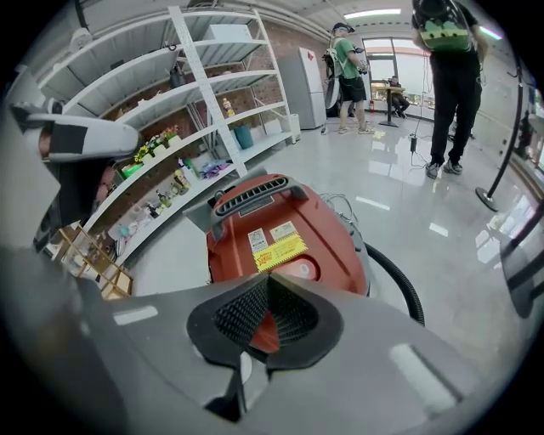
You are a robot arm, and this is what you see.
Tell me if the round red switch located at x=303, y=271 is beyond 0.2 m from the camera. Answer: no
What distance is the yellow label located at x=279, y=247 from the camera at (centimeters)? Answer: 13.2 cm
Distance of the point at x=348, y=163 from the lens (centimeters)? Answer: 89.0 cm
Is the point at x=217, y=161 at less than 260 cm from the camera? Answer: yes
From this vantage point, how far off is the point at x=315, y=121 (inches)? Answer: 70.1 in
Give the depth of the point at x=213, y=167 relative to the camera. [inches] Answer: 41.0 in
